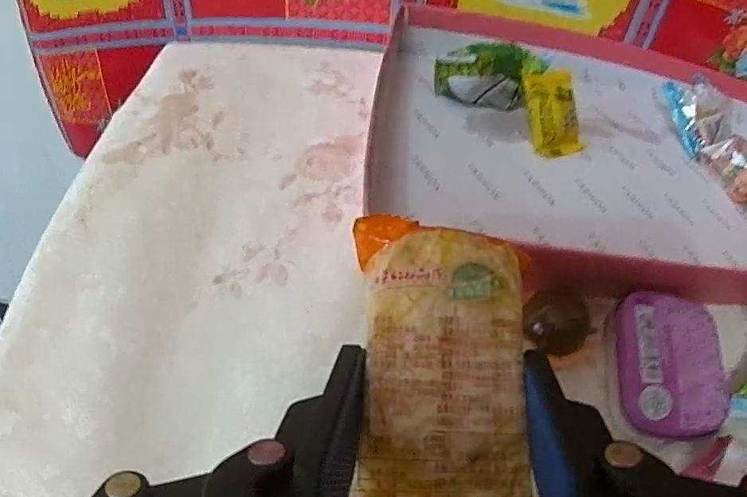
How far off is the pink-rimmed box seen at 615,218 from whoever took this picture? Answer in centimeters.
Estimated at 22.0 cm.
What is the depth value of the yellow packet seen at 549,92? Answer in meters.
Its depth is about 0.227 m.
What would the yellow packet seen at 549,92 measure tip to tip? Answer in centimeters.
I'd say 4.4 cm.
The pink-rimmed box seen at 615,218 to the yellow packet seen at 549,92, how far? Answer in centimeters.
About 6.9 cm, straight-line.
